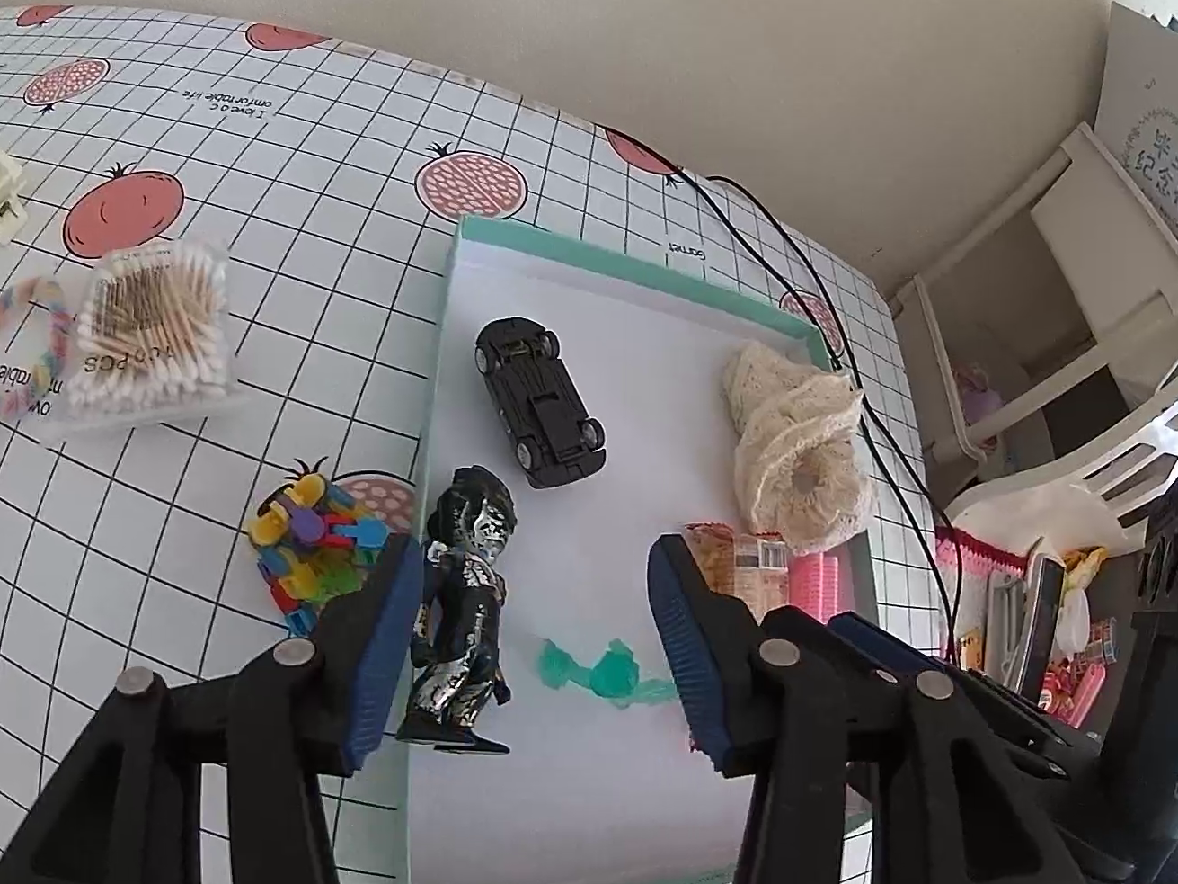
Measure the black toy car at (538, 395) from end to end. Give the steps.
True span ≈ 7.4 cm
Opposite edges: (505, 319), (575, 479)
Span in pixels = √((575 − 505)² + (479 − 319)²) = 175 px
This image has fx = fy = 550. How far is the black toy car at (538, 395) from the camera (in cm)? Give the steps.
Distance = focal length × true span / span in pixels = 550 × 7.4 / 175 = 23.3 cm
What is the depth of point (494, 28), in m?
0.378
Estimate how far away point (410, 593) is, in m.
0.104
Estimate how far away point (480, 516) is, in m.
0.186
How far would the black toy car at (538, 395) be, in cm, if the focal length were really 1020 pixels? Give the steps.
Distance = focal length × true span / span in pixels = 1020 × 7.4 / 175 = 43.1 cm
